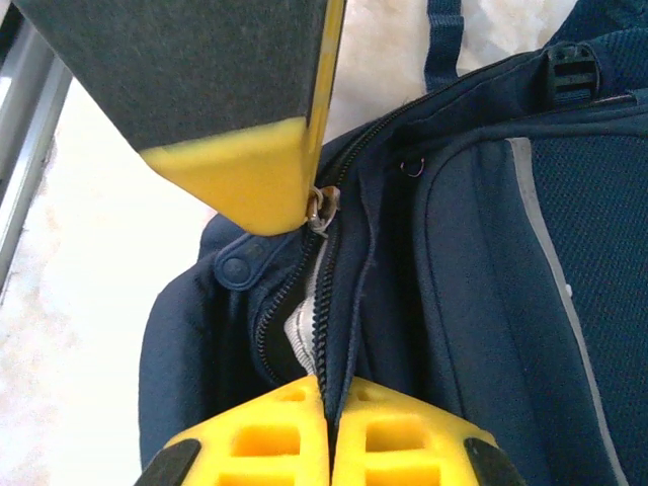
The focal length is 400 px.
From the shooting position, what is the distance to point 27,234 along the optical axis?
208 millimetres

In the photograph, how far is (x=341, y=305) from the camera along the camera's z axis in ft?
0.302

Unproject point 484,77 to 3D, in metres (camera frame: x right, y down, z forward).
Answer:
(0.064, -0.068, 0.158)

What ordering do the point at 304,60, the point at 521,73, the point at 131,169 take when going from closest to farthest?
1. the point at 304,60
2. the point at 521,73
3. the point at 131,169

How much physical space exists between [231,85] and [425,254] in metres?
0.080

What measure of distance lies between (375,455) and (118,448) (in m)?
0.170

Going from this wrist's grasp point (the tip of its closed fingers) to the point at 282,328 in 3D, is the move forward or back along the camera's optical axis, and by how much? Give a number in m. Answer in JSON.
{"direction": "forward", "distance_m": 0.021}

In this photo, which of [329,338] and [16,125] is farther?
[16,125]

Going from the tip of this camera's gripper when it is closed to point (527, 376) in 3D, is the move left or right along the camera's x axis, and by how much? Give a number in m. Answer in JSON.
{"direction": "right", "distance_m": 0.063}

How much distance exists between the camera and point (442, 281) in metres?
0.124

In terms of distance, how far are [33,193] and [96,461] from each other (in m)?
0.143

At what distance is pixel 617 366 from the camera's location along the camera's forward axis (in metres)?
0.128

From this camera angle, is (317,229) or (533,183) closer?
(317,229)

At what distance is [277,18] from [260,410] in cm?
6.9

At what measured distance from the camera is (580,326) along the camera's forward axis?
12.9cm

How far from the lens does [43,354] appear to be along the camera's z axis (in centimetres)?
19.1

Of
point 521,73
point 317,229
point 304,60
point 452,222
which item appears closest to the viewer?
point 304,60

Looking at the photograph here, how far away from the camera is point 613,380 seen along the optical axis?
0.126 metres

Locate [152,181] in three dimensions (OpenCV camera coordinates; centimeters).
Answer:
(-9.6, -3.7, 22.2)

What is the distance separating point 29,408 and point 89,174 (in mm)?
122

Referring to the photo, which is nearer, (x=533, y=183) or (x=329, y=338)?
(x=329, y=338)

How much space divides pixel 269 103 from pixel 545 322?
111 millimetres

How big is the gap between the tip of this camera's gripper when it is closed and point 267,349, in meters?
0.029

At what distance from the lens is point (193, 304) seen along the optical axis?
114 millimetres

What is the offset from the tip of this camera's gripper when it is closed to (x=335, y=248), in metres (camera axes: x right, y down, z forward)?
(0.002, -0.035, 0.009)

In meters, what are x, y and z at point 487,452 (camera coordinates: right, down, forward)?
(0.025, 0.031, 0.060)

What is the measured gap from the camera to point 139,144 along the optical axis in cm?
7.9
